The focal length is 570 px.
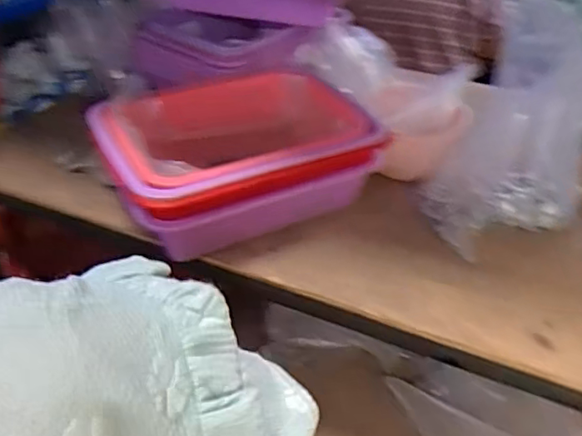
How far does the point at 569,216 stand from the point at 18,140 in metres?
0.775

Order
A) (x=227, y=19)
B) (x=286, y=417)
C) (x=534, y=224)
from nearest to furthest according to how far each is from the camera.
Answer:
(x=286, y=417)
(x=534, y=224)
(x=227, y=19)

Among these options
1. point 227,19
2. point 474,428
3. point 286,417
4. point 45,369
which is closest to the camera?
point 45,369

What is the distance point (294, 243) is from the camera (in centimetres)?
66.7

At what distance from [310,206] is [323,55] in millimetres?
298

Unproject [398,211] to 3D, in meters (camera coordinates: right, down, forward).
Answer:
(0.133, -0.008, 0.705)

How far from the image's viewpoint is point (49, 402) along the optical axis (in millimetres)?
175

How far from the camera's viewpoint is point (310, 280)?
2.008ft

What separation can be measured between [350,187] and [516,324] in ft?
0.773

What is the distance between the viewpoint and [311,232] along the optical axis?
2.216ft

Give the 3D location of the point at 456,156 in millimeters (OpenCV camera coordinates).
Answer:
(218, -80, 749)

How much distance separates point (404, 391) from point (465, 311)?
13.20 inches

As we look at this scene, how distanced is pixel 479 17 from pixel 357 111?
0.892 meters

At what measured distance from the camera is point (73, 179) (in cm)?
78.8

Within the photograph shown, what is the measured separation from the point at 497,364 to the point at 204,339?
0.404 metres

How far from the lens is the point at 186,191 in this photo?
21.95 inches

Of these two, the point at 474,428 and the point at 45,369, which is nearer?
the point at 45,369

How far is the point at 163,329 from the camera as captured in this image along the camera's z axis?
0.745ft

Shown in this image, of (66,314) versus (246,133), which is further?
(246,133)

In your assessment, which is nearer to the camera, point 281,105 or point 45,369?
point 45,369

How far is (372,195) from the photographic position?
75.5 centimetres

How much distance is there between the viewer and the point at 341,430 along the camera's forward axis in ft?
2.794

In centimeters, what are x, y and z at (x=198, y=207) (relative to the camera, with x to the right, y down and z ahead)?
(-9.2, -1.0, 56.6)
